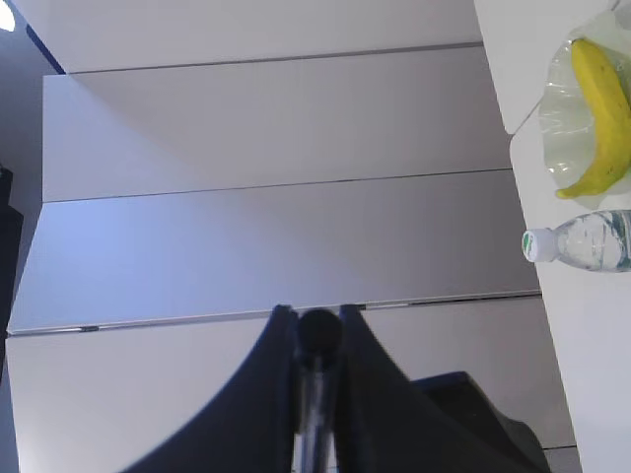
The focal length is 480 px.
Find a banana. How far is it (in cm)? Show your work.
Position in the image: (601, 109)
Edge pixels: (592, 195), (605, 54)
Size in the image = sqrt((605 - 592)^2 + (195 - 54)^2) = 142 px
True size ≈ 16.9 cm
Distance from the camera = focal length * true size / size in the image = 480 * 16.9 / 142 = 57.1 cm
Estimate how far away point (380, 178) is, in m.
1.45
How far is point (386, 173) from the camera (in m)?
1.47
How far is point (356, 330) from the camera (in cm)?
10.1
